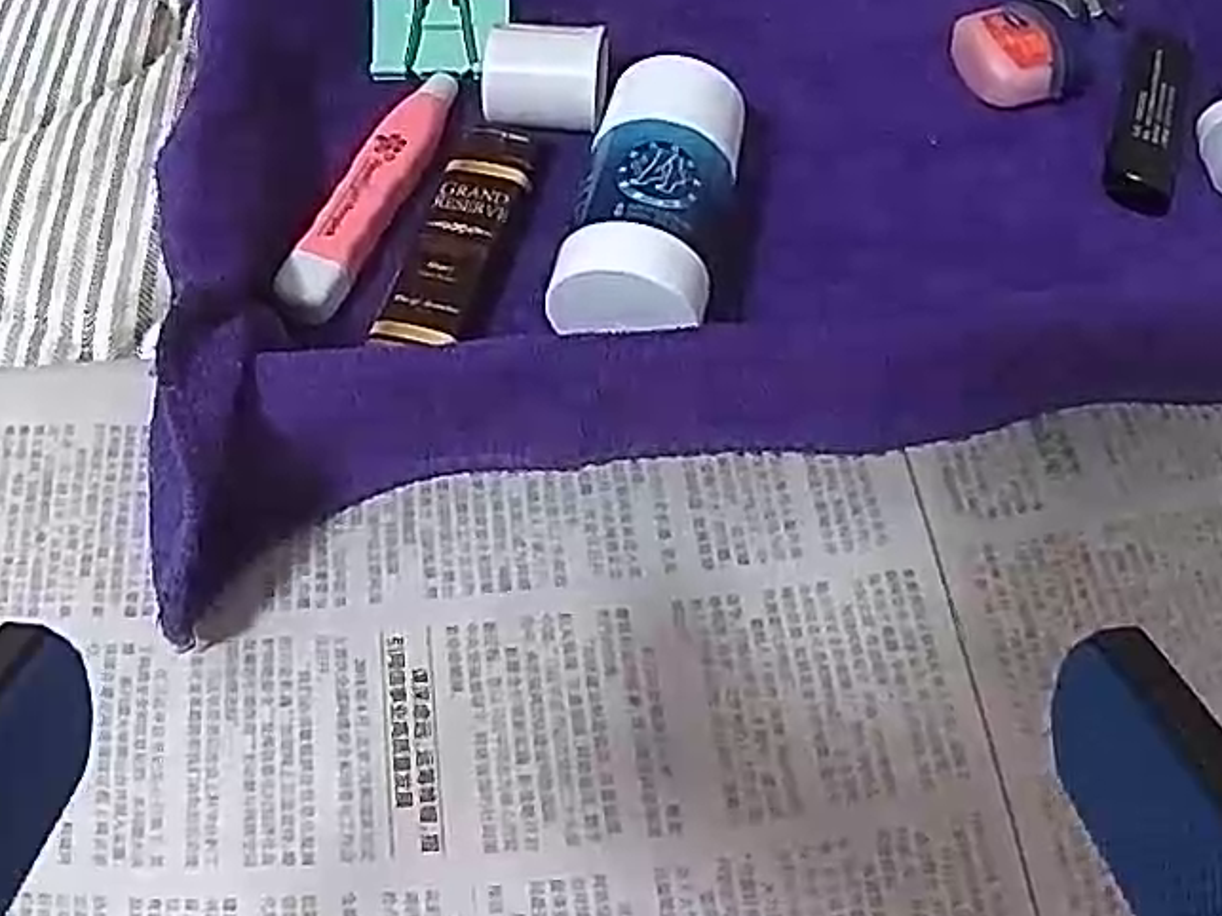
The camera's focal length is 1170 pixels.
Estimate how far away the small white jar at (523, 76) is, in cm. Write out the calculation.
Real span ≈ 3.4 cm
Edges: (479, 74), (604, 80)
Apparent span = √((604 − 479)² + (80 − 74)²) = 125 px
Depth = focal length × real span ÷ apparent span = 1170 × 3.4 ÷ 125 = 31.8 cm
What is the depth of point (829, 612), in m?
0.243
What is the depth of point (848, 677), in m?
0.233
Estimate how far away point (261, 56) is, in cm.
31.8
